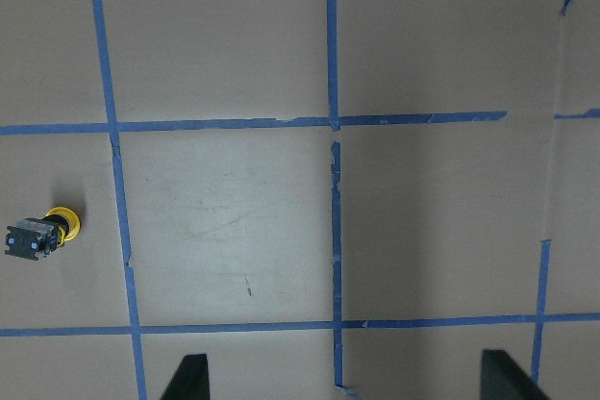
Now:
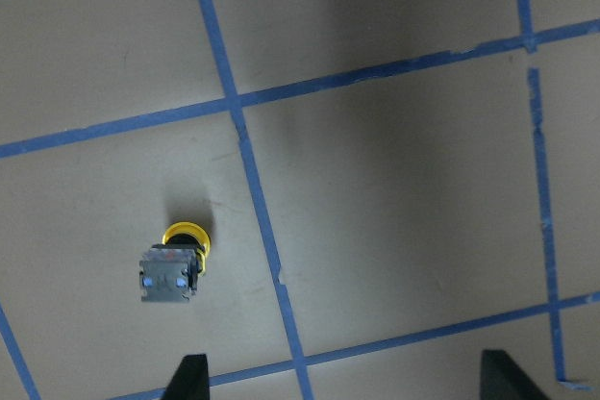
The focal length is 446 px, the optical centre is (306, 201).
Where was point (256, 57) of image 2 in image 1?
[133, 98]
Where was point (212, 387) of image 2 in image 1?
[67, 338]
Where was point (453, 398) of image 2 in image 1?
[253, 384]
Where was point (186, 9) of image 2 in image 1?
[88, 57]
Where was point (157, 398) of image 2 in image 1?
[23, 337]
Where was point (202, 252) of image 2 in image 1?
[64, 230]
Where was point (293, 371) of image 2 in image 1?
[129, 336]
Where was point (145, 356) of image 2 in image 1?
[20, 302]
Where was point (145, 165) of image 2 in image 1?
[42, 160]
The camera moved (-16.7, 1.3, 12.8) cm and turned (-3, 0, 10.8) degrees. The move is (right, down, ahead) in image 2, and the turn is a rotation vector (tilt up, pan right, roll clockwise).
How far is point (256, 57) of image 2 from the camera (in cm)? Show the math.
Same point in image 1: (133, 98)
Lens distortion: small
Without the rotation = (133, 98) rotated by (3, 0, -10.8) degrees = (112, 108)
Parallax in x = 112 - 256 = -144 px
Pixels from centre = 112 - 306 = -194 px
Depth = (focal length * move right - pixels from centre * move ahead) / parallax = (446 * (-16.7) - (-194) * 12.8) / (-144) = (-7448.2 - (-2483.2)) / (-144) = -4965 / (-144) = 34.5 cm
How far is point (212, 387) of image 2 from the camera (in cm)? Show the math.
Same point in image 1: (67, 338)
Lens distortion: small
Without the rotation = (67, 338) rotated by (3, 0, -10.8) degrees = (98, 354)
Parallax in x = 98 - 212 = -114 px
Pixels from centre = 98 - 306 = -208 px
Depth = (focal length * move right - pixels from centre * move ahead) / parallax = (446 * (-16.7) - (-208) * 12.8) / (-114) = (-7448.2 - (-2662.4)) / (-114) = -4785.8 / (-114) = 42.0 cm
